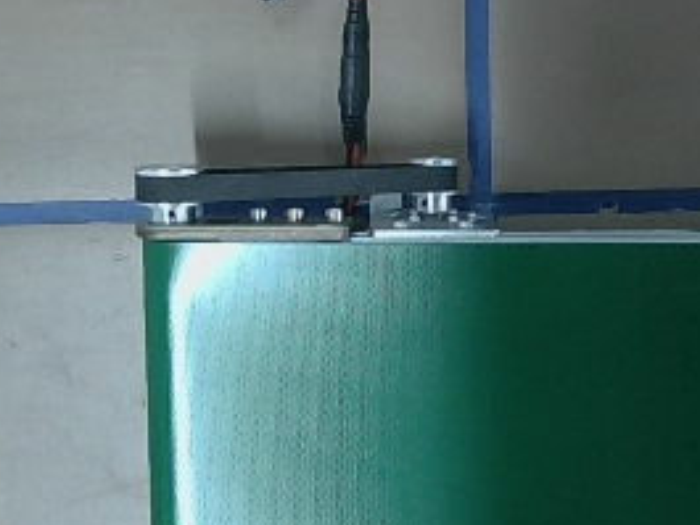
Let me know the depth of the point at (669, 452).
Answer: Around 46.1 cm.
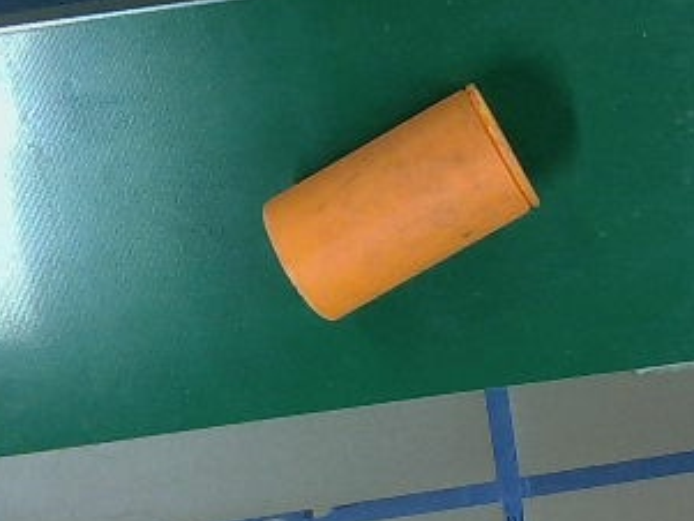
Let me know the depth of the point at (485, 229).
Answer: Around 34.9 cm.
